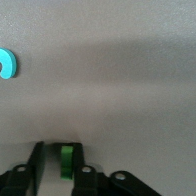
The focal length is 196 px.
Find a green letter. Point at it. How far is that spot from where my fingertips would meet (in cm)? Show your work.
Where the fingertips would meet: pixel (58, 160), depth ~ 16.4 cm
Green letter: pixel (67, 161), depth ~ 14.0 cm
Ahead = object depth - fingertip depth = 14.0 - 16.4 = -2.4 cm
Right of the fingertips ~ 0.8 cm
Down from the fingertips ~ -0.8 cm
Total distance = sqrt(ahead**2 + right**2 + down**2) = sqrt((-2.4)**2 + 0.8**2 + (-0.8)**2) = 2.7 cm
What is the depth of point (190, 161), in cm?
15.2
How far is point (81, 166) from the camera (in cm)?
12.2
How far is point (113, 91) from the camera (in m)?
0.144
